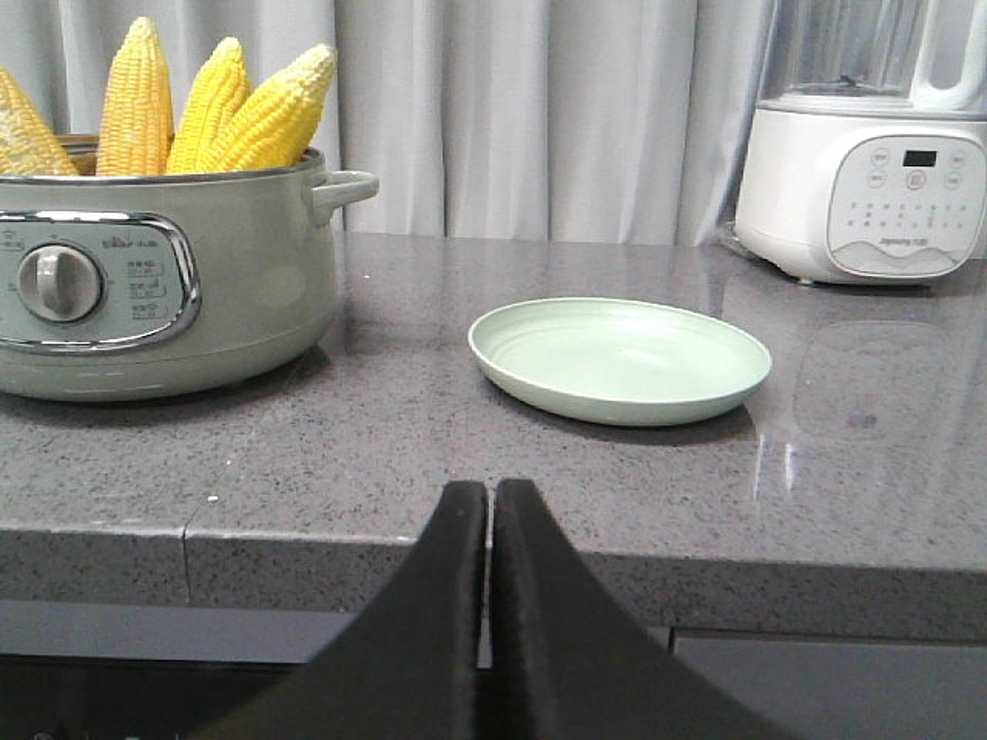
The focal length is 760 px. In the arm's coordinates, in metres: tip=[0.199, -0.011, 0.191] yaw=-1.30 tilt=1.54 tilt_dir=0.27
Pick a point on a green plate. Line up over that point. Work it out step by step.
Green plate: at (620, 358)
Going straight down, the gripper lands: below the image
Error right in the image ≈ 0.098 m
Error up in the image ≈ 0.388 m
Image right, in the arm's axes = (cos(yaw), sin(yaw)) = (cos(-1.30), sin(-1.30)) = (0.267, -0.964)
Image up, in the arm's axes = (-sin(yaw), cos(yaw)) = (0.964, 0.267)
Move = error right · image right + error up · image up = 0.098 · (0.267, -0.964) + 0.388 · (0.964, 0.267) = (0.400, 0.009) m
Target = tip + move = (0.199, -0.011) + (0.400, 0.009) = (0.599, -0.002) m
Distance to move = √(0.400² + 0.009²) = 0.400 m
Lined up before moving (within 0.02 m)? 0.400 ≥ 0.02, so no
